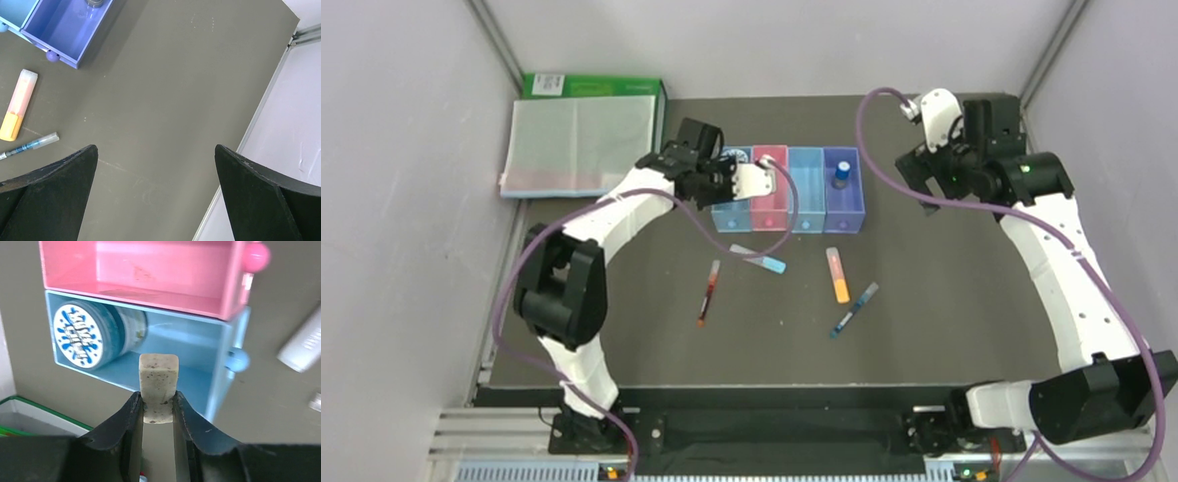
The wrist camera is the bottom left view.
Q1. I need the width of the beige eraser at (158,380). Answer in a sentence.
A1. I'd say 1.9 cm.

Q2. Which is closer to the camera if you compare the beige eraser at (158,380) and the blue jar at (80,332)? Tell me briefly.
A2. Going with the beige eraser.

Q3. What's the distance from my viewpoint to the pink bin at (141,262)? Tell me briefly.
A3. Estimated at 21.8 cm.

